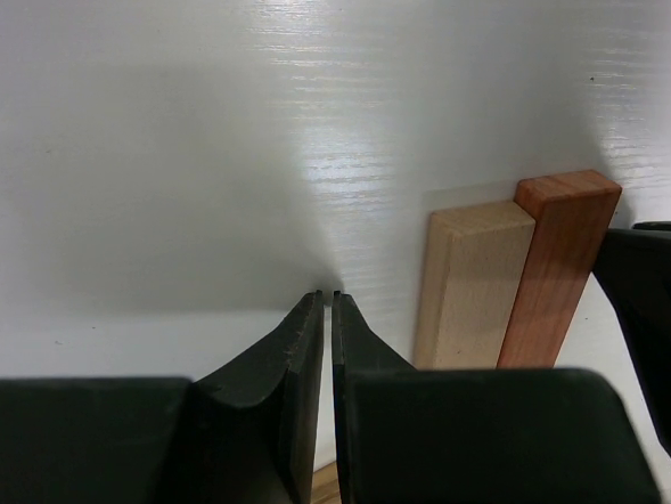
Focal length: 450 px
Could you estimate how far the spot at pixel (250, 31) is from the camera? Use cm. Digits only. 9.9
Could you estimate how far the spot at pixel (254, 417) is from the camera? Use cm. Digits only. 6.1
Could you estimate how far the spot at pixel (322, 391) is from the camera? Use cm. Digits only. 17.7
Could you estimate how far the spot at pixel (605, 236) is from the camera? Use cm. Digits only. 15.1
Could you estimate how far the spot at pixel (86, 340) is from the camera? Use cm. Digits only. 13.6
